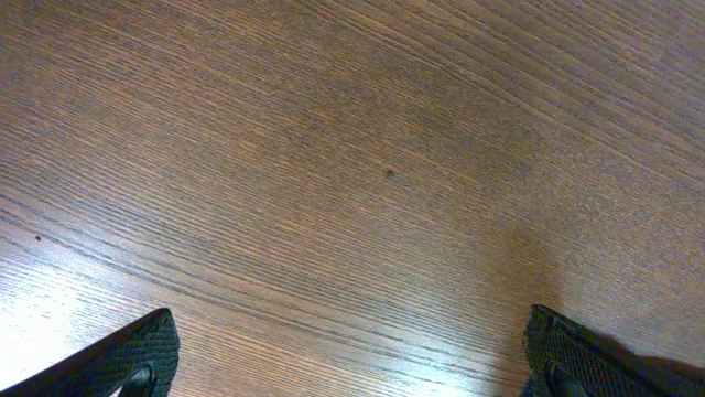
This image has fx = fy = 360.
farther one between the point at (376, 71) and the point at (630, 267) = point at (630, 267)
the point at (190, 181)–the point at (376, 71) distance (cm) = 11.1
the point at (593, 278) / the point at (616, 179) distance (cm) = 6.0
